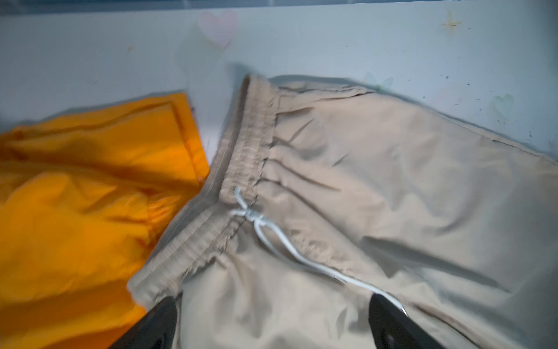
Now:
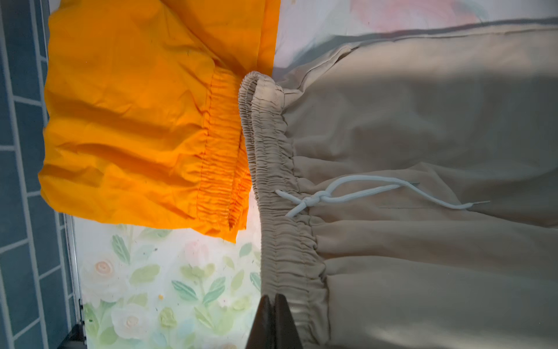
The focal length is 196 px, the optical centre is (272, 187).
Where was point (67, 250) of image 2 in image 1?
out of view
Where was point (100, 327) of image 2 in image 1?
out of view
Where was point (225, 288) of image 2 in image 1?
out of view
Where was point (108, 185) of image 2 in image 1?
out of view
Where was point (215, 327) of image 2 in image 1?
out of view
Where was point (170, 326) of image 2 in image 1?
out of view
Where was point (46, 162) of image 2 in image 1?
out of view
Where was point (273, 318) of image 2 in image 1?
on the gripper
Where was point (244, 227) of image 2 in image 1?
out of view
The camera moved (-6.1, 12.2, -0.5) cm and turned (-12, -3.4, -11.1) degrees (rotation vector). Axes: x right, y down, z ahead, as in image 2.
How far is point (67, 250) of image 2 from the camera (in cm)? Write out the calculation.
Match in image 1: out of view, so can't triangulate
Depth ≈ 34.1 cm
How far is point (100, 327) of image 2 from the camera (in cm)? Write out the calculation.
Match in image 1: out of view, so can't triangulate
Depth ≈ 32.3 cm
